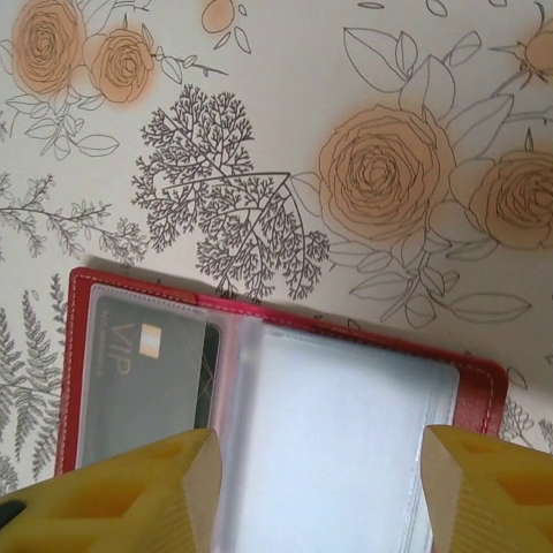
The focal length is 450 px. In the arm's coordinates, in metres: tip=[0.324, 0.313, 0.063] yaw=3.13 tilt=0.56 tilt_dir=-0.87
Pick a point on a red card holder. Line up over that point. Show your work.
Red card holder: at (482, 383)
Going straight down, the gripper lands at: (377, 388)
Offset right in the image ≈ 0.030 m
Offset up in the image ≈ 0.003 m
Image right, in the arm's axes = (cos(yaw), sin(yaw)) = (cos(3.13), sin(3.13)) = (-1.000, 0.012)
Image up, in the arm's axes = (-sin(yaw), cos(yaw)) = (-0.012, -1.000)
Move = offset right · image right + offset up · image up = 0.030 · (-1.000, 0.012) + 0.003 · (-0.012, -1.000) = (-0.030, -0.003) m
Target = tip + move = (0.324, 0.313) + (-0.030, -0.003) = (0.294, 0.310) m
Length of the move = √((-0.030)² + (-0.003)²) = 0.030 m
Lined up already (within 0.02 m)? 0.030 ≥ 0.02, so no
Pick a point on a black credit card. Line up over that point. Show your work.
Black credit card: at (149, 375)
Going straight down, the gripper lands at: (377, 388)
Offset right in the image ≈ -0.081 m
Offset up in the image ≈ -0.001 m
Image right, in the arm's axes = (cos(yaw), sin(yaw)) = (cos(3.13), sin(3.13)) = (-1.000, 0.012)
Image up, in the arm's axes = (-sin(yaw), cos(yaw)) = (-0.012, -1.000)
Move = offset right · image right + offset up · image up = -0.081 · (-1.000, 0.012) + (-0.001) · (-0.012, -1.000) = (0.081, 0.000) m
Target = tip + move = (0.324, 0.313) + (0.081, 0.000) = (0.405, 0.313) m
Length of the move = √(0.081² + 0.000²) = 0.081 m
Lined up already (within 0.02 m)? 0.081 ≥ 0.02, so no
